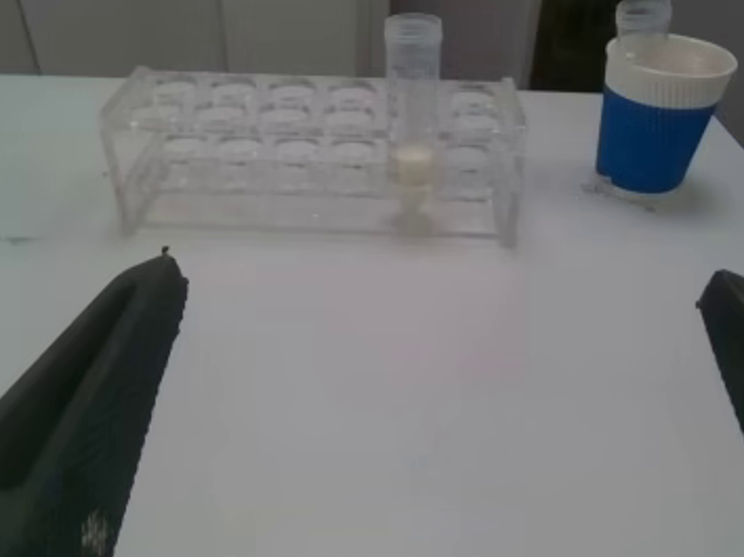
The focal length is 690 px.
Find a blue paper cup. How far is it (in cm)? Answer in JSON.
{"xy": [669, 80], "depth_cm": 39.5}
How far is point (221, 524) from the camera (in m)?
0.263
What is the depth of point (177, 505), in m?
0.269
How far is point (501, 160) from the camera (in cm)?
39.0
